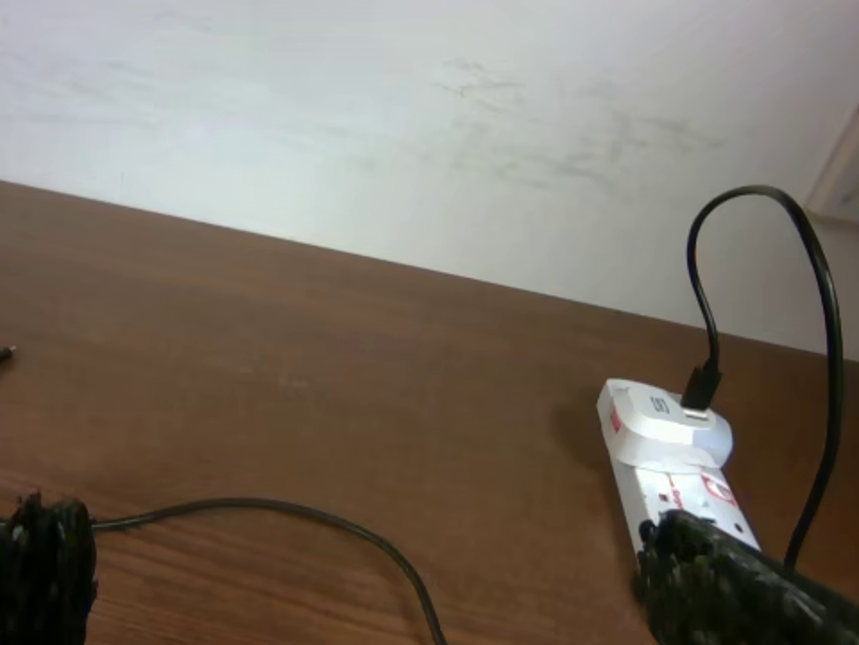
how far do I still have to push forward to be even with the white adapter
around 21.3 cm

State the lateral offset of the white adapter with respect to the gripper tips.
right: 17.0 cm

